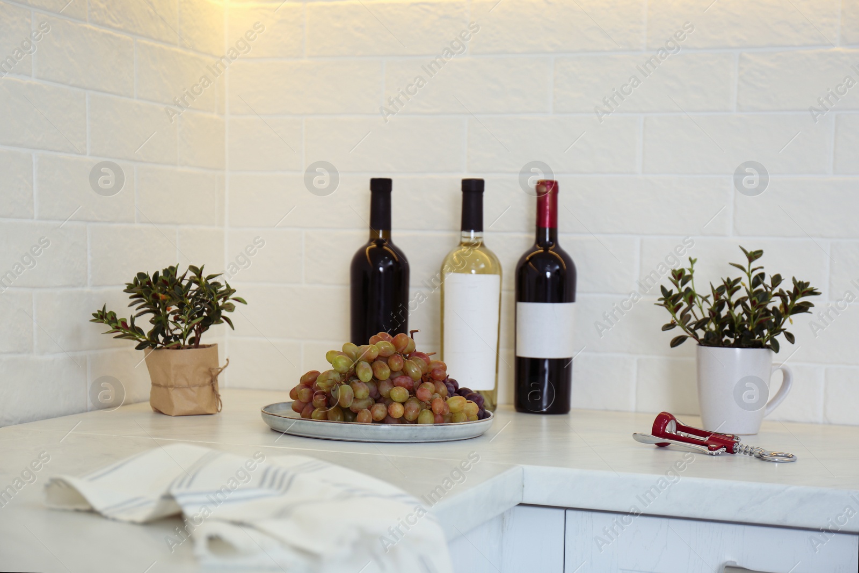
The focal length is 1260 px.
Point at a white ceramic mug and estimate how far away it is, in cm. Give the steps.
Pixel: (737, 387)
Edges: (704, 427), (771, 350)
Span in the image = sqrt((771 - 704)^2 + (427 - 350)^2) = 102 px
Real span: about 12.4 cm
Depth = focal length * real span / span in the image = 1260 * 12.4 / 102 = 153.2 cm
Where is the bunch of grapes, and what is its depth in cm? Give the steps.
Pixel: (384, 386)
Edges: (290, 391), (482, 396)
Span in the image = sqrt((482 - 290)^2 + (396 - 391)^2) = 192 px
Real span: about 22.5 cm
Depth = focal length * real span / span in the image = 1260 * 22.5 / 192 = 147.7 cm
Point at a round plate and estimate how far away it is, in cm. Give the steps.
Pixel: (369, 431)
Edges: (264, 421), (489, 428)
Span in the image = sqrt((489 - 264)^2 + (428 - 421)^2) = 225 px
Real span: about 26.0 cm
Depth = focal length * real span / span in the image = 1260 * 26.0 / 225 = 145.6 cm
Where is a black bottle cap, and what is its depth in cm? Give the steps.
Pixel: (472, 204)
Edges: (472, 179), (472, 230)
Span in the image = 230 - 179 = 51 px
Real span: about 6.8 cm
Depth = focal length * real span / span in the image = 1260 * 6.8 / 51 = 168.0 cm
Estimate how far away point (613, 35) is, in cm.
173.7
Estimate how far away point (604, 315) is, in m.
1.755
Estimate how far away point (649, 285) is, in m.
1.736
